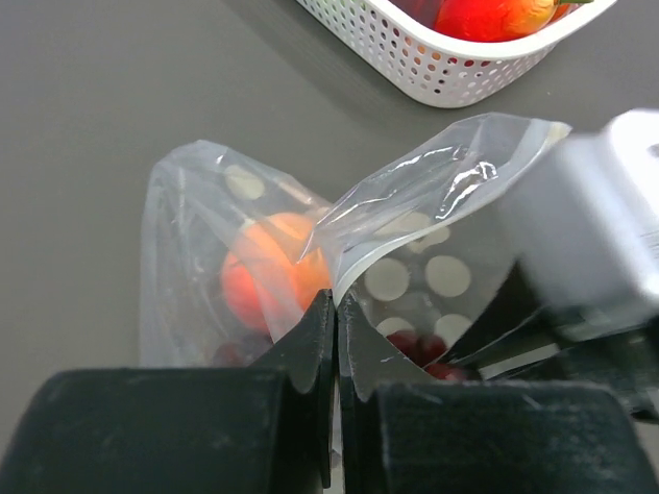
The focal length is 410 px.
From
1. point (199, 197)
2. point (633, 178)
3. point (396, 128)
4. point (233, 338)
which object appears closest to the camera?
point (633, 178)

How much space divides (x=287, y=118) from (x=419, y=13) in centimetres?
13.2

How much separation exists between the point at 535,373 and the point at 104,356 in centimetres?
25.4

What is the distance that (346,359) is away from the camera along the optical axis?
3.46 inches

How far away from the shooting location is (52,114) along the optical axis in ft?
1.107

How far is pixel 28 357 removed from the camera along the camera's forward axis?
265 millimetres

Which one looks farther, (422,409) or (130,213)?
(130,213)

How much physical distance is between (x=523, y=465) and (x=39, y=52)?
47.0 cm

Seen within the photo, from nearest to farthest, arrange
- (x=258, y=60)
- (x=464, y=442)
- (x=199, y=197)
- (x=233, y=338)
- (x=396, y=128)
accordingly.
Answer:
(x=464, y=442) < (x=233, y=338) < (x=199, y=197) < (x=396, y=128) < (x=258, y=60)

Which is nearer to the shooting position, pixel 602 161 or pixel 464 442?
pixel 464 442

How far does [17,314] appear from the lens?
0.275 metres

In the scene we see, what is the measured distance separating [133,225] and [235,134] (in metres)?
0.107

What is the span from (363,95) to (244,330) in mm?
224

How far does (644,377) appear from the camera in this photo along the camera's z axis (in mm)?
114

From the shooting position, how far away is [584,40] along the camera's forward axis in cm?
38.6

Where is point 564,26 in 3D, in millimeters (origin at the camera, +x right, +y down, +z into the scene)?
(159, -149, 271)

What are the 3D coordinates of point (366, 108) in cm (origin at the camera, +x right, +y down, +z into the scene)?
(3.2, -11.8, 34.8)

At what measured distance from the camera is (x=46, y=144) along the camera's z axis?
32.6cm

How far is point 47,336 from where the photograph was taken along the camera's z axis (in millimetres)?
270

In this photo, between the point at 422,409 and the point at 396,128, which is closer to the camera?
the point at 422,409

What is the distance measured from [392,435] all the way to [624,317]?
79 millimetres

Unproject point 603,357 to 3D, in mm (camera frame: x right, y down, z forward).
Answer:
(83, 34, 122)

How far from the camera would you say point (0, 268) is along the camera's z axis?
0.287m
